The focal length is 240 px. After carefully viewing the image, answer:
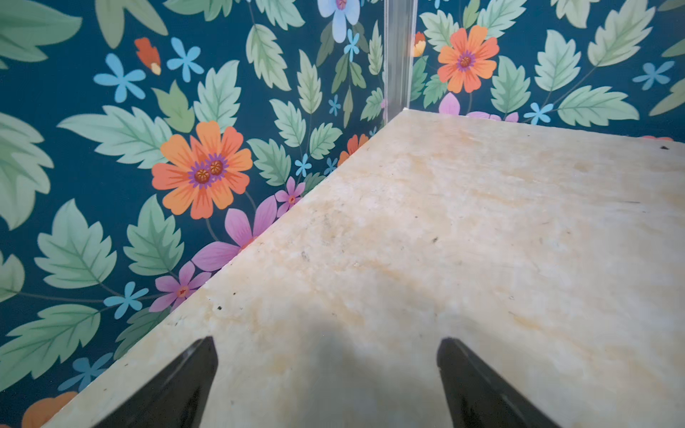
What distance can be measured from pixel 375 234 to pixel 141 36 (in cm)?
26.1

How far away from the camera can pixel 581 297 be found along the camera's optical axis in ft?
0.59

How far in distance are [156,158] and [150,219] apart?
0.06 m

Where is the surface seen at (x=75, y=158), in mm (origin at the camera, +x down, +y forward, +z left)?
(-41, 182, 194)

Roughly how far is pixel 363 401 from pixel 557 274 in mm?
184

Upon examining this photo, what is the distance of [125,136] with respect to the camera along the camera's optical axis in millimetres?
201

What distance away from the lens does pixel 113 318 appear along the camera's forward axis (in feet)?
0.76

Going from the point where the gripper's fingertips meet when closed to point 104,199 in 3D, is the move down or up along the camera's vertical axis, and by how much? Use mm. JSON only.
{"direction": "up", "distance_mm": 64}

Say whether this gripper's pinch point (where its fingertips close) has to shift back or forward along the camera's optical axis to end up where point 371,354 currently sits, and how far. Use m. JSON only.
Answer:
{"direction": "forward", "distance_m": 0.082}

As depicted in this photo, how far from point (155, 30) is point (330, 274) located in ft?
0.81

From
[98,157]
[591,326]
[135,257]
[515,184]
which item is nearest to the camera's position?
[591,326]

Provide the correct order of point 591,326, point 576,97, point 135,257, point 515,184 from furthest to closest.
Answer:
point 576,97 → point 515,184 → point 135,257 → point 591,326

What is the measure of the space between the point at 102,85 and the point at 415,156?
1.151 feet

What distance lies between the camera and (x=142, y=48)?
0.633 ft

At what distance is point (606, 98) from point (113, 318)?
619mm

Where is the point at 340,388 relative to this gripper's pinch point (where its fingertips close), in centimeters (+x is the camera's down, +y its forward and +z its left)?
(6.1, 6.9, -0.7)

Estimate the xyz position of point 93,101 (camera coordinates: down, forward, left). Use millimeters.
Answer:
(-81, 180, 179)

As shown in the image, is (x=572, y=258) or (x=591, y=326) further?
(x=572, y=258)

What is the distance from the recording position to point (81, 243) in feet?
0.65

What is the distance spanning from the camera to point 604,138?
316 mm

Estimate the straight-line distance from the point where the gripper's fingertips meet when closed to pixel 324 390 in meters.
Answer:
0.09

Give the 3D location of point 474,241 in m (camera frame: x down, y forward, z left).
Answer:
(0.023, 0.233, -0.140)

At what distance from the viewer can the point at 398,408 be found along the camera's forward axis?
15.2cm

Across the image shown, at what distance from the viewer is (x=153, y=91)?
20.7 centimetres

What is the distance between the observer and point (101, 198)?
200mm

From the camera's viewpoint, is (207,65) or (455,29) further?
(455,29)
